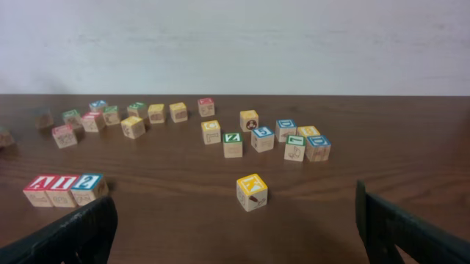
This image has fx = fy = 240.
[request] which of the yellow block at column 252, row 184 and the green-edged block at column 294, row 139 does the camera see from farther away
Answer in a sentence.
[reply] Of the yellow block at column 252, row 184 and the green-edged block at column 294, row 139, the more remote from the camera is the green-edged block.
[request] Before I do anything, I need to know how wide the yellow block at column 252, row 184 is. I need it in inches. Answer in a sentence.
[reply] The real-world width of the yellow block at column 252, row 184 is close to 1.1 inches.
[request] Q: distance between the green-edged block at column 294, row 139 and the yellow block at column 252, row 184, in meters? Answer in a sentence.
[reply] The straight-line distance between the green-edged block at column 294, row 139 and the yellow block at column 252, row 184 is 0.123 meters.
